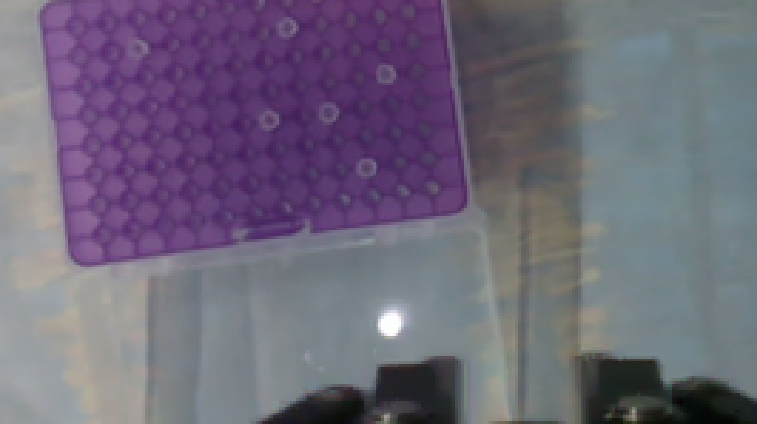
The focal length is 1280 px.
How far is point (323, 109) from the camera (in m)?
0.383
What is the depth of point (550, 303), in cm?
42.7
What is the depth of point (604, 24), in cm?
42.9
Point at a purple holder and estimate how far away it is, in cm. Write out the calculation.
Pixel: (254, 95)
Endpoints: (58, 135), (453, 79)
Size in pixels = √((453 − 58)² + (135 − 79)²) = 399 px
Real size ≈ 11.8 cm
Depth = focal length × real size ÷ size in pixels = 1280 × 11.8 ÷ 399 = 37.9 cm
